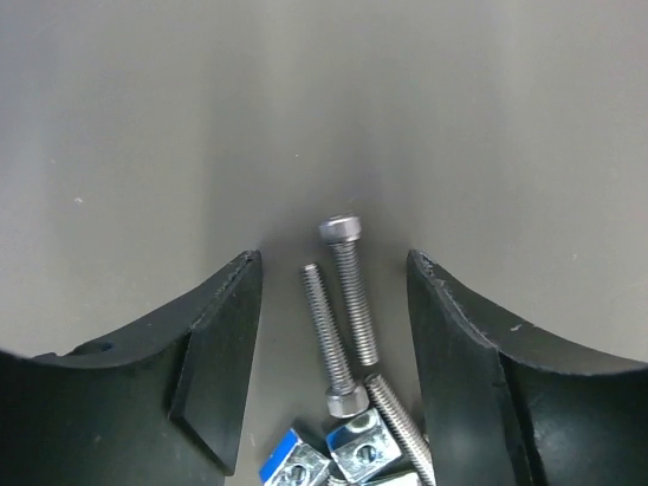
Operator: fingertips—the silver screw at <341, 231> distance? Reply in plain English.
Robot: The gap is 10 millimetres.
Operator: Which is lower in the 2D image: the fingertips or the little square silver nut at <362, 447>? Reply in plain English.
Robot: In the 2D image, the little square silver nut at <362, 447> appears lower than the fingertips.
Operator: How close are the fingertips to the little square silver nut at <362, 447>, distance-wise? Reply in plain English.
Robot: Distance is 60 millimetres.
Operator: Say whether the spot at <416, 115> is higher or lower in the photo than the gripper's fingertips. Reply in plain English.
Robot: The spot at <416, 115> is higher in the photo.
